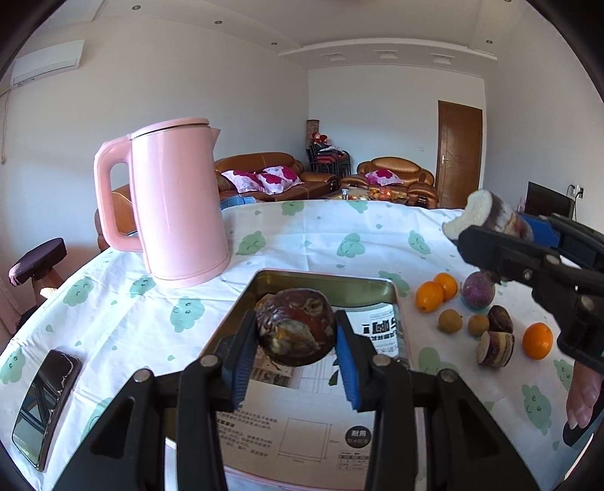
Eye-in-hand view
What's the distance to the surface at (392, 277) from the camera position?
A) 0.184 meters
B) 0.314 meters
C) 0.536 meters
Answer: B)
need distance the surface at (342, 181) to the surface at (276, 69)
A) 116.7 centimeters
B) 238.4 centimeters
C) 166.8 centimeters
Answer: B)
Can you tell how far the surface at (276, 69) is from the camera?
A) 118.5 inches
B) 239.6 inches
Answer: A)
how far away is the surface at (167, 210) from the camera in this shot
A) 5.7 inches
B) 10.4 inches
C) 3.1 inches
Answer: B)
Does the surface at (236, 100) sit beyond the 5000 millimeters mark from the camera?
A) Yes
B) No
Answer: B)
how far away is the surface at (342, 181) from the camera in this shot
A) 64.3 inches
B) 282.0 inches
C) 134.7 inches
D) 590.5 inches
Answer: C)
